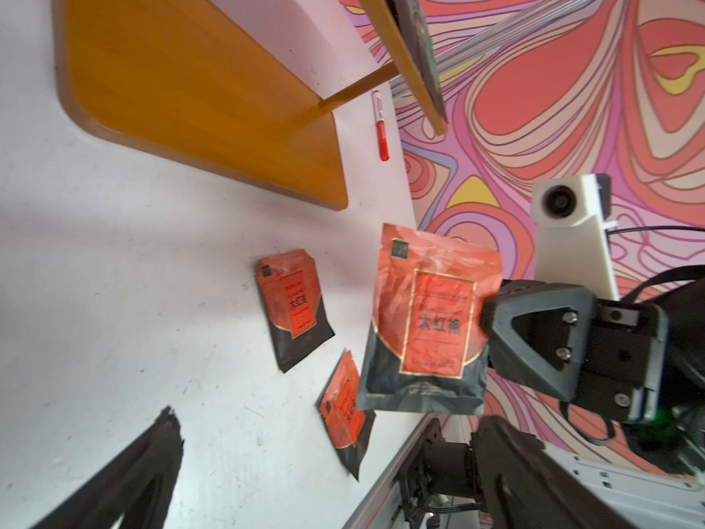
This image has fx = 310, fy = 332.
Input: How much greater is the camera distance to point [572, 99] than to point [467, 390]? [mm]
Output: Subtracting the depth of point [467, 390] from that of point [572, 99] gives 503 mm.
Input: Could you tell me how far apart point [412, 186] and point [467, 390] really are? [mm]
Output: Point [467, 390] lies at a distance from point [412, 186] of about 705 mm.
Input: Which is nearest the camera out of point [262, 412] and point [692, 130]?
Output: Between point [262, 412] and point [692, 130], the one more in the foreground is point [262, 412].
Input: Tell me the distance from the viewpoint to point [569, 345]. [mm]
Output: Judging by eye, point [569, 345] is 205 mm from the camera.
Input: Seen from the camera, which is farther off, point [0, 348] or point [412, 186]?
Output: Looking at point [0, 348] and point [412, 186], the one further back is point [412, 186].
